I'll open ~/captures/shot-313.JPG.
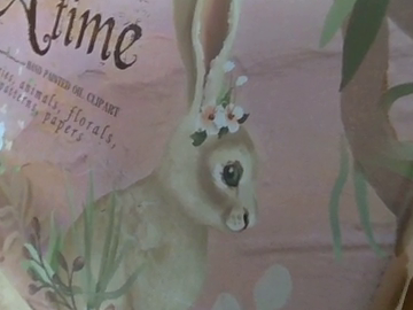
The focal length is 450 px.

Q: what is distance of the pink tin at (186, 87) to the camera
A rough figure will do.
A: 9 cm
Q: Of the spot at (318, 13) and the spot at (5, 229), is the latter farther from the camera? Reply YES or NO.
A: YES
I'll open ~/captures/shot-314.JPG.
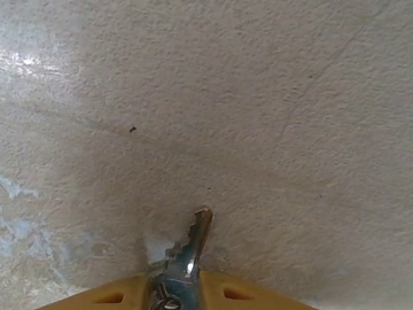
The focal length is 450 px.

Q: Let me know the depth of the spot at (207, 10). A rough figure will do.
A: 6 cm
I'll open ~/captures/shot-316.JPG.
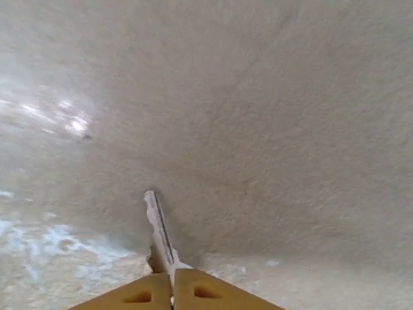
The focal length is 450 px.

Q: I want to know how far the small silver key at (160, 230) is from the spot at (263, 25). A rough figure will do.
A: 5 cm
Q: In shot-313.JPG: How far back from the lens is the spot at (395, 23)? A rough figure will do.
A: 6 cm
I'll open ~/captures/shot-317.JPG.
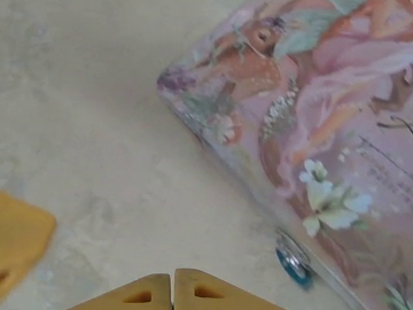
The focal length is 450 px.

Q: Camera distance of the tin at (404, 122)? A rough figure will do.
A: 22 cm
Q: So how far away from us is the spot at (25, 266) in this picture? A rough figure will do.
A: 13 cm
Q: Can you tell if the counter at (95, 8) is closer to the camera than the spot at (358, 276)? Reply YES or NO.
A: NO
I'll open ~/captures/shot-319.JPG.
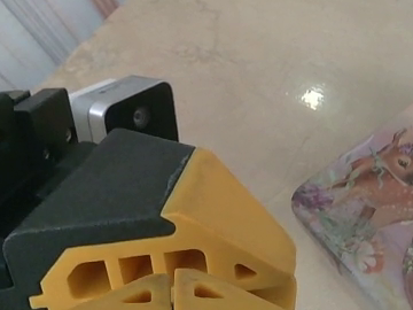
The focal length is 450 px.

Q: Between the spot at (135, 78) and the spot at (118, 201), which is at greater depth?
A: the spot at (135, 78)
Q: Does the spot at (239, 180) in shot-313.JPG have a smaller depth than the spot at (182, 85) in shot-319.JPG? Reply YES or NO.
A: YES
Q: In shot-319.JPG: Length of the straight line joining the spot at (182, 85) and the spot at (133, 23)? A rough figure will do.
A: 16 cm
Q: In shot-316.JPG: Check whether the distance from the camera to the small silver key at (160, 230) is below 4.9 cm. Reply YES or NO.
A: NO
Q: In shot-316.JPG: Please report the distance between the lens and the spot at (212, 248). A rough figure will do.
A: 10 cm
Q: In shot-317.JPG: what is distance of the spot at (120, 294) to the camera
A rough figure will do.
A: 8 cm
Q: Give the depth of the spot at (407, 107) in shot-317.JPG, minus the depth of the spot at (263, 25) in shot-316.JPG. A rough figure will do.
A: 14 cm
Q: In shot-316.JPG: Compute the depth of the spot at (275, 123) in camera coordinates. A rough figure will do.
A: 9 cm
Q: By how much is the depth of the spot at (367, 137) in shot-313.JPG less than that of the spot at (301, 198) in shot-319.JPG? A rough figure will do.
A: 22 cm
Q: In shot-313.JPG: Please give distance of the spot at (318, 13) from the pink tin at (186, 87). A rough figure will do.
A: 3 cm
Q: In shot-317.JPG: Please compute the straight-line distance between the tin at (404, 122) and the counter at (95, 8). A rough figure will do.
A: 31 cm
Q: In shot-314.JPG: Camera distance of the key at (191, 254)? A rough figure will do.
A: 9 cm
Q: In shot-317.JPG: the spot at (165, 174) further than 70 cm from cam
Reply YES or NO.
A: NO
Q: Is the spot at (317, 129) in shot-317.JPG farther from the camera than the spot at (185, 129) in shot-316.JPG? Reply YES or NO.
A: YES
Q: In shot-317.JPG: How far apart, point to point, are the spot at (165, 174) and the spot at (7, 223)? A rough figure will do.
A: 21 cm
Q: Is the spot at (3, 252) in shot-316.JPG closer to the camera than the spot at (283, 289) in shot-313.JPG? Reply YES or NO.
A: NO
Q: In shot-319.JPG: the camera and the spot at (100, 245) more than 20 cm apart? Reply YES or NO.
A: NO
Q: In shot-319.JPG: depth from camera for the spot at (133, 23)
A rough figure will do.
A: 60 cm
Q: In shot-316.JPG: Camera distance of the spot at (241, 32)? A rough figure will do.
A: 8 cm
